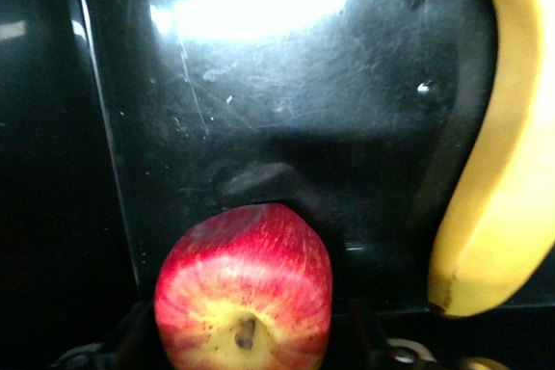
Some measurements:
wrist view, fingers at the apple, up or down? Up
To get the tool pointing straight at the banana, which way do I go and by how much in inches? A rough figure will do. 4 inches right and 2 inches up
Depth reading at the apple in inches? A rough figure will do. 5 inches
